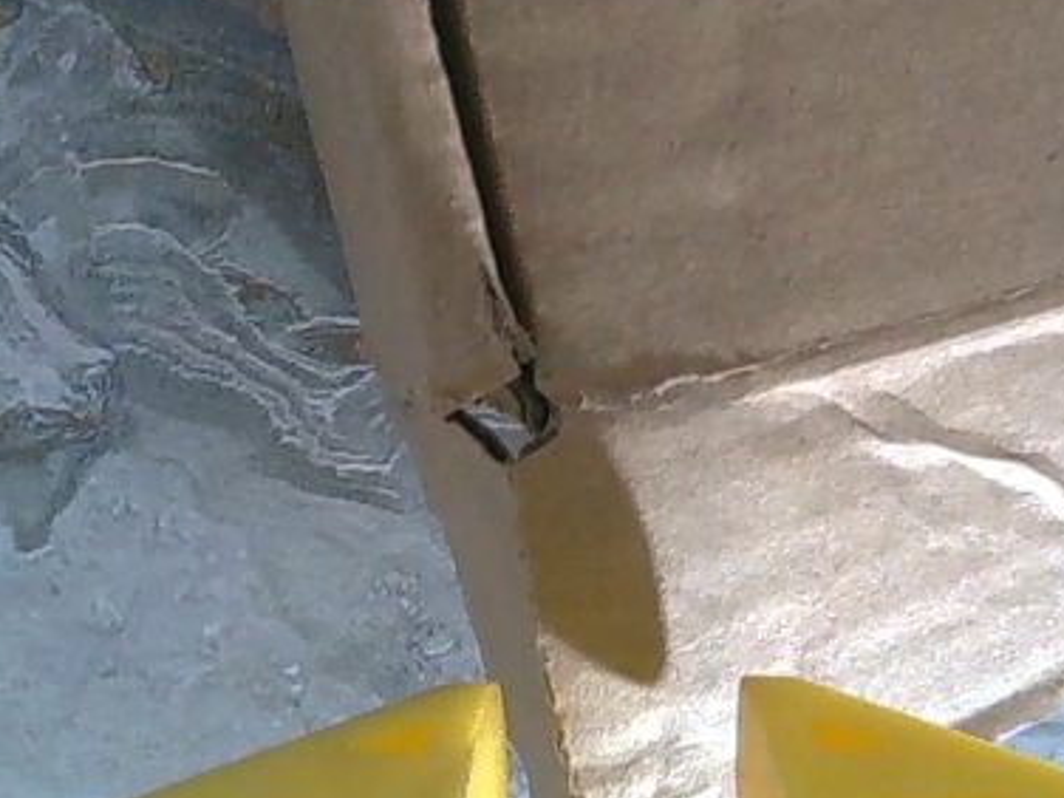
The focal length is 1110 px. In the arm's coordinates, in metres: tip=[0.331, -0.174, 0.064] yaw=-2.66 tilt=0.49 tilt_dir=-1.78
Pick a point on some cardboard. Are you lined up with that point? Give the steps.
Cardboard: at (898, 94)
Spot straight below the gripper: (598, 719)
Offset right in the image ≈ 0.024 m
Offset up in the image ≈ 0.054 m
Image right, in the arm's axes = (cos(yaw), sin(yaw)) = (cos(-2.66), sin(-2.66)) = (-0.886, -0.463)
Image up, in the arm's axes = (-sin(yaw), cos(yaw)) = (0.463, -0.886)
Move = offset right × image right + offset up × image up = 0.024 × (-0.886, -0.463) + 0.054 × (0.463, -0.886) = (0.004, -0.059) m
Target = tip + move = (0.331, -0.174) + (0.004, -0.059) = (0.335, -0.233) m
Length of the move = √(0.004² + (-0.059)²) = 0.059 m
Lined up (within 0.02 m)? 0.059 ≥ 0.02, so no
